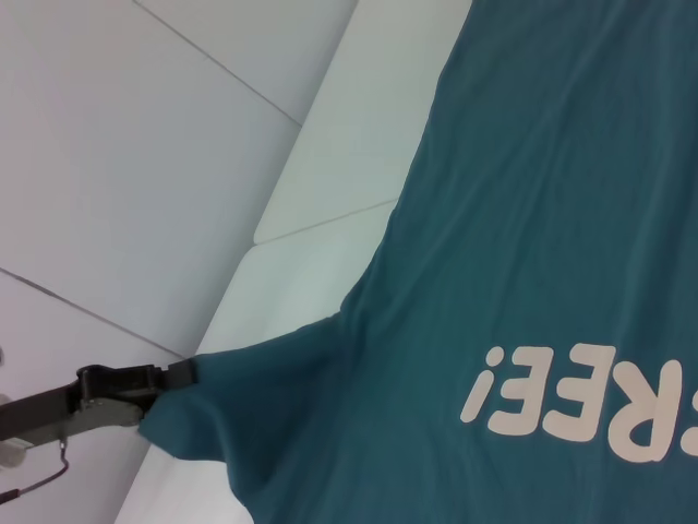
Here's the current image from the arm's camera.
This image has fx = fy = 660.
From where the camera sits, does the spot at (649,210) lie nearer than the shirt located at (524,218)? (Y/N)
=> Y
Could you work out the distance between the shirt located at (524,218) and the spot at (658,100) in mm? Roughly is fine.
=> 108 millimeters
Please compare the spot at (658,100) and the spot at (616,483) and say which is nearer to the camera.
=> the spot at (616,483)
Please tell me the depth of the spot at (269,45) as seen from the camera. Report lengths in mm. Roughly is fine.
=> 970 millimeters
